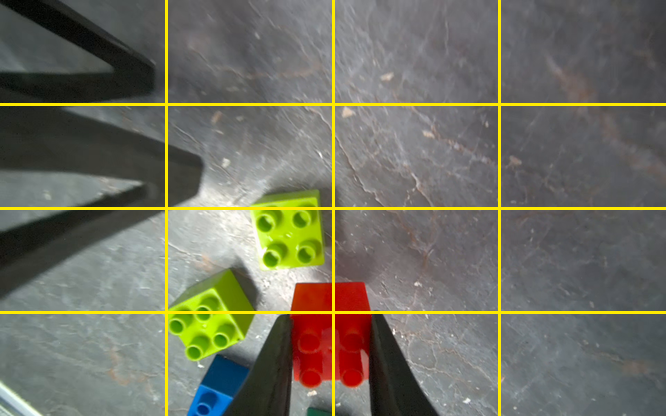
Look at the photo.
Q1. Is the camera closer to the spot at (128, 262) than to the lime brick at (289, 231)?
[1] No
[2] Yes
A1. [1]

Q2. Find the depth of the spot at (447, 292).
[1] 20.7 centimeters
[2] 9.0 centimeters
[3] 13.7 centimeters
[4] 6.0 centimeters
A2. [3]

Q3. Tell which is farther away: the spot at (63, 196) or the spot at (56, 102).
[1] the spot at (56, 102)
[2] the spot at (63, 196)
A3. [2]

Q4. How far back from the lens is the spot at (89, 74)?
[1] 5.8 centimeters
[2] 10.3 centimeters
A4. [2]

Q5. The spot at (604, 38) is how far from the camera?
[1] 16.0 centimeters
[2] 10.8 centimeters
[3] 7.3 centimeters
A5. [2]

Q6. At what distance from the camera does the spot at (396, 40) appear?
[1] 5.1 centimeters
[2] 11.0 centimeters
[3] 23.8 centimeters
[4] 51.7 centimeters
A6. [2]

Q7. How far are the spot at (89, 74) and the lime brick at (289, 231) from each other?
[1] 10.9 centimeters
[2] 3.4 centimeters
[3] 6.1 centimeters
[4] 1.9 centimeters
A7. [1]

